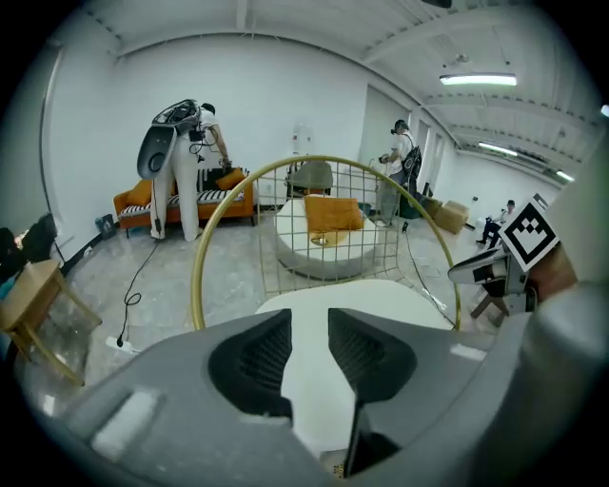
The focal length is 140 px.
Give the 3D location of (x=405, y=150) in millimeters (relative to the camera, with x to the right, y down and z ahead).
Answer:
(1353, -1249, 1591)

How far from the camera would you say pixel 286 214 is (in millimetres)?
1198

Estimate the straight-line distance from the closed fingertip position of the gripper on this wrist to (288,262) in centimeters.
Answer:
93.1

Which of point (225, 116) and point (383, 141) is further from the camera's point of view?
point (383, 141)

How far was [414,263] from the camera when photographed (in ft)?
4.209

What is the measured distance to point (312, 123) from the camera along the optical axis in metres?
1.806

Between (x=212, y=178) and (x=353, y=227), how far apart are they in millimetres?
1879

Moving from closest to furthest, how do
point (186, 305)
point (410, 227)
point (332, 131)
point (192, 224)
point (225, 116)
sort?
point (186, 305), point (192, 224), point (225, 116), point (332, 131), point (410, 227)

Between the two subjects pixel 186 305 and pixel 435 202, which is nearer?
pixel 186 305

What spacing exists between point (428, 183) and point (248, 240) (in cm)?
527.0

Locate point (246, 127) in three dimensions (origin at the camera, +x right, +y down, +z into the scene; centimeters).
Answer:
(-83.2, -151.4, 155.9)

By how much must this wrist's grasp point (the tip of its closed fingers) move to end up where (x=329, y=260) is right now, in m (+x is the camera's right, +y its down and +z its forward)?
(0.128, 0.077, 0.811)

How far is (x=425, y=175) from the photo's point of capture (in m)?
3.283

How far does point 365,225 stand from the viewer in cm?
125.6

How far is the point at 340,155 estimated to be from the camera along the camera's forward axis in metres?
2.204

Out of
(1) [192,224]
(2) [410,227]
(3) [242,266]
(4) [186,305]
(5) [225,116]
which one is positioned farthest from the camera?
(2) [410,227]

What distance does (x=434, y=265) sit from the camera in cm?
128.3

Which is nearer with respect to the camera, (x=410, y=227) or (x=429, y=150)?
(x=410, y=227)

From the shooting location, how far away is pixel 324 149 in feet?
6.814

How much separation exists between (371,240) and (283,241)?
694 millimetres

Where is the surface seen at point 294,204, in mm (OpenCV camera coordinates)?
(-134, -342, 1330)

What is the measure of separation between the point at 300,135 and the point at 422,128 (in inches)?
140.60

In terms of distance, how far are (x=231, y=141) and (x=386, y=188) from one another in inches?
94.96

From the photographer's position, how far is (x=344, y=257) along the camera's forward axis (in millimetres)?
951

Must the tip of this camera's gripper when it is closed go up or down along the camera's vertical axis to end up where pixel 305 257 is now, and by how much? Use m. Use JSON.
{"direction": "down", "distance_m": 0.060}

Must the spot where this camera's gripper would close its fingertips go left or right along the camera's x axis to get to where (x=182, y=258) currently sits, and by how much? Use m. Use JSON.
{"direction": "left", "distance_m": 1.101}

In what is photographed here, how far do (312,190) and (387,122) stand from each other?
8.356ft
